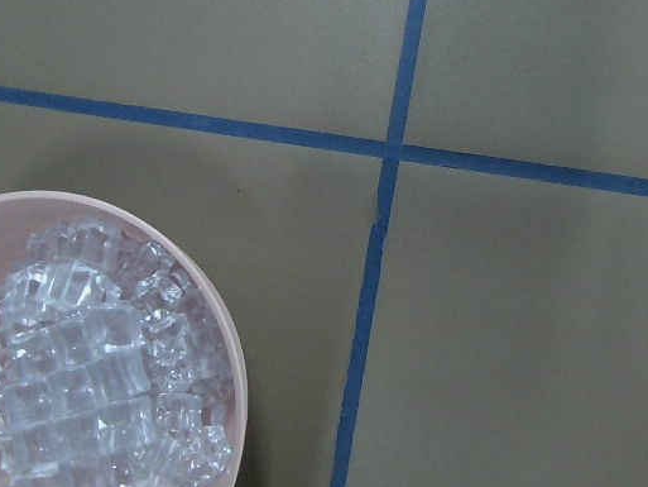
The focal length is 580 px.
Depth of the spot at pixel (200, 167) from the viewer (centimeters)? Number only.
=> 36.6
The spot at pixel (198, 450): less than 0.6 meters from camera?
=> Yep.
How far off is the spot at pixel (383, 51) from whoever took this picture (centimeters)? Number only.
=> 35.4
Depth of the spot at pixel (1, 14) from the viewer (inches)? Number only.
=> 15.1
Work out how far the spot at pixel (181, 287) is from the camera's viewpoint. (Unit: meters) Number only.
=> 0.310
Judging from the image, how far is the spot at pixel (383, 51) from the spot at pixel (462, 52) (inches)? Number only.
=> 1.9
